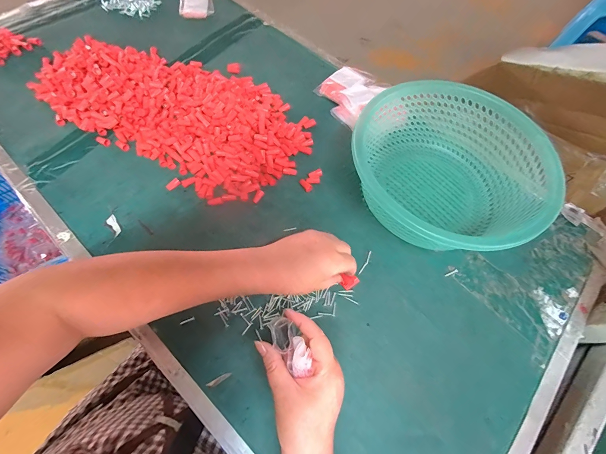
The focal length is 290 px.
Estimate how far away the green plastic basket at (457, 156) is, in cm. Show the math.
Opposite edges: (354, 166), (562, 166)
Actual span ≈ 31.5 cm
Span in pixels = 562 - 354 = 208 px
Depth = focal length · actual span / span in pixels = 290 · 31.5 / 208 = 43.9 cm
